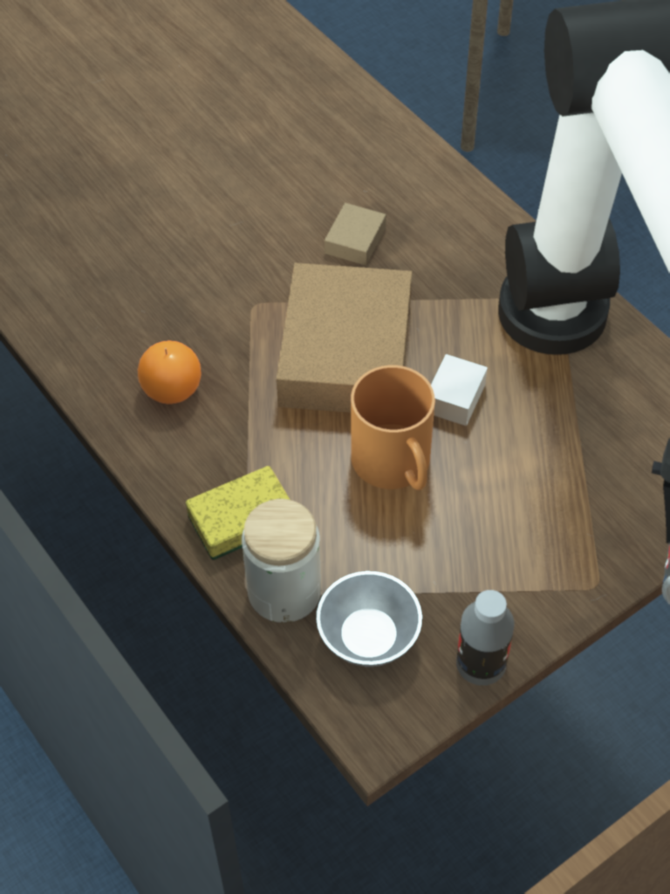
**Which is closer: the jar at 282,560, the point at 542,307?**
The nearer one is the jar at 282,560.

**what depth is the point at 494,276 at
I need it in meters.**
Roughly 1.84 metres.

**In terms of depth, which comes first from the camera: the mug at 392,409 or the point at 218,31?**
the mug at 392,409

**Tell me if the point at 465,806 is farther away than the block at 457,388. True or false?**
True

**Is the point at 420,618 or the point at 249,47 the nearer one?**
the point at 420,618

**How far is the sponge at 231,510 from me, looking through this camera in meters?**
The camera is 1.60 metres from the sponge at 231,510.

